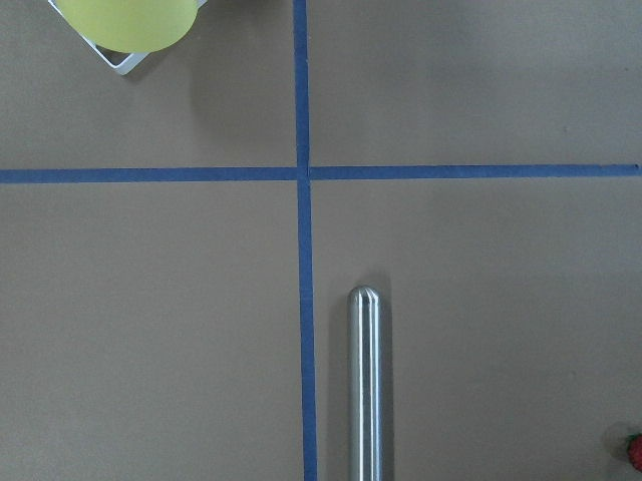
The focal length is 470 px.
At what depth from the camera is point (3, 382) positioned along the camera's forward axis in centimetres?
32.7

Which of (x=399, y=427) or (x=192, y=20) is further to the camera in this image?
(x=399, y=427)

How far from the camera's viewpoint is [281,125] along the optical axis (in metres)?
0.346

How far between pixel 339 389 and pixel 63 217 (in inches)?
9.25

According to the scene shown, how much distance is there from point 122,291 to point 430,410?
0.244 metres

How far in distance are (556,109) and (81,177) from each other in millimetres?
361

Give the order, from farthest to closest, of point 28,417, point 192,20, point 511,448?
point 511,448 > point 28,417 > point 192,20

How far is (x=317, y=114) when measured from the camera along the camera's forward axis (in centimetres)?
34.8

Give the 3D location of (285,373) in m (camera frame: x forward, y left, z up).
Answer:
(0.344, 0.027, -0.096)

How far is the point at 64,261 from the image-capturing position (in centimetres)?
33.1

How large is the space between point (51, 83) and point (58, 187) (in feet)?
0.245

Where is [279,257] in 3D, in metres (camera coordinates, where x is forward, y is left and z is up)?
(0.345, 0.031, -0.010)

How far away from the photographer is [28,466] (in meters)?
0.328

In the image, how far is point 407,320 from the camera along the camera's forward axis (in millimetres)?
353

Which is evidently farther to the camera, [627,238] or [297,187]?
[627,238]

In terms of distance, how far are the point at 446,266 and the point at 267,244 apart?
13.7cm

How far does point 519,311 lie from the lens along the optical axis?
0.361 metres

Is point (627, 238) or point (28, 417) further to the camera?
point (627, 238)

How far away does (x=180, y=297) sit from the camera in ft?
1.110

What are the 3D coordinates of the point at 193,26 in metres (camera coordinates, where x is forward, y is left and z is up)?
(0.341, 0.094, 0.159)

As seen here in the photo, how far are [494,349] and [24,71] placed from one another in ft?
1.314

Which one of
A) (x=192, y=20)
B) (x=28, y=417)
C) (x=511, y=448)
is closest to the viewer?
(x=192, y=20)

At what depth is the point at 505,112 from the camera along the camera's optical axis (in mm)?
361
